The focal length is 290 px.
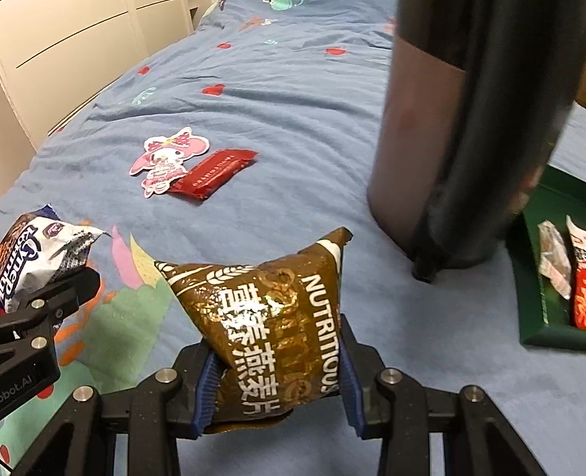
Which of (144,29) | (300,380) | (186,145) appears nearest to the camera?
(300,380)

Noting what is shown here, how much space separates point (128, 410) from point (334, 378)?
71 millimetres

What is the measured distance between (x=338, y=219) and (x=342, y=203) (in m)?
0.019

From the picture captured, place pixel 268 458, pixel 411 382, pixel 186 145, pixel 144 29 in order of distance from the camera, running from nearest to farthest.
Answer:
1. pixel 411 382
2. pixel 268 458
3. pixel 186 145
4. pixel 144 29

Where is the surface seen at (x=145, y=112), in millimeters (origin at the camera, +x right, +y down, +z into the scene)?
(-242, -212, 402)

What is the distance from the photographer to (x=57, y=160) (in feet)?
1.229

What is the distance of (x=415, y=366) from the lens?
6.25 inches

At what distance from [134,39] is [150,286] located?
4.535 ft

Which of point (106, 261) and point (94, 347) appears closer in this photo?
point (94, 347)

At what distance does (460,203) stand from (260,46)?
69.3 cm

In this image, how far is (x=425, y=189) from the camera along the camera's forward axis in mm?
174

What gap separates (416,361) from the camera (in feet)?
0.527

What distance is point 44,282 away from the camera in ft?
0.326

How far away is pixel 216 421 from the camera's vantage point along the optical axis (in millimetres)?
93

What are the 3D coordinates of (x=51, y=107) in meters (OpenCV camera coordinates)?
(-0.857, -0.480, 0.678)

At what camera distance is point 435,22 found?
0.327 feet

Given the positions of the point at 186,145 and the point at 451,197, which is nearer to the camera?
the point at 451,197

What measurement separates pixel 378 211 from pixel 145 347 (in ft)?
0.704

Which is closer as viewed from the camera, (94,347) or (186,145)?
(94,347)

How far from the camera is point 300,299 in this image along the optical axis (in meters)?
0.096

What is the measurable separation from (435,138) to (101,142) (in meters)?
0.454

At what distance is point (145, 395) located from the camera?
63mm

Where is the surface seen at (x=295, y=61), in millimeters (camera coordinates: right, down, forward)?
(9, -338, 476)
